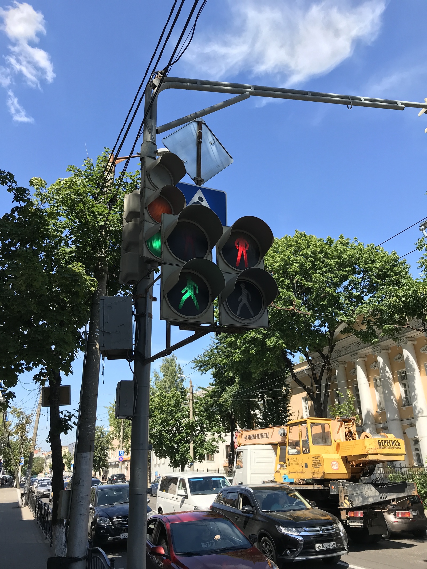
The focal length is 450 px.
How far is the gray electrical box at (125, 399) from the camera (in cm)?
432.8
